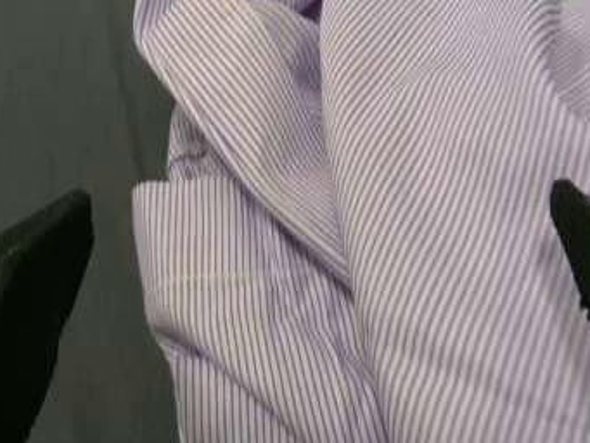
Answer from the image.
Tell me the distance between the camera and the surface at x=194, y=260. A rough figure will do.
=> 19 centimeters.
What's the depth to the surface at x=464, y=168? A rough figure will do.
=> 18 centimeters.
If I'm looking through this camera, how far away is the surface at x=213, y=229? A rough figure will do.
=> 19 centimeters.
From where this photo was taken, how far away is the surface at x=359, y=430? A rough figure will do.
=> 17 centimeters.
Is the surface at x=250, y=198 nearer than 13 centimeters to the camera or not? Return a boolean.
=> False
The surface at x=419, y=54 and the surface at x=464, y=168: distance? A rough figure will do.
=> 4 centimeters.
